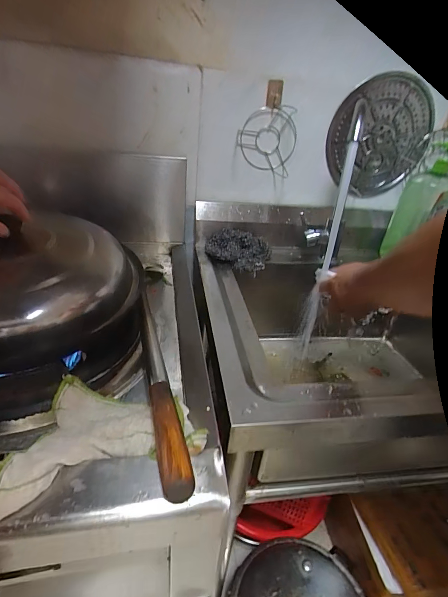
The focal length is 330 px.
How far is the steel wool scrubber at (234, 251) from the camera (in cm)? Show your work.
Edges: (208, 238), (267, 262)
Actual size ≈ 15.4 cm
Apparent size = sqrt((267 - 208)^2 + (262 - 238)^2) = 64 px
Distance from the camera = focal length * actual size / apparent size = 330 * 15.4 / 64 = 79.4 cm
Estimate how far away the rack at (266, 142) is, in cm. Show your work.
Edges: (281, 105), (282, 178)
Actual size ≈ 17.2 cm
Apparent size = sqrt((282 - 281)^2 + (178 - 105)^2) = 73 px
Distance from the camera = focal length * actual size / apparent size = 330 * 17.2 / 73 = 77.8 cm
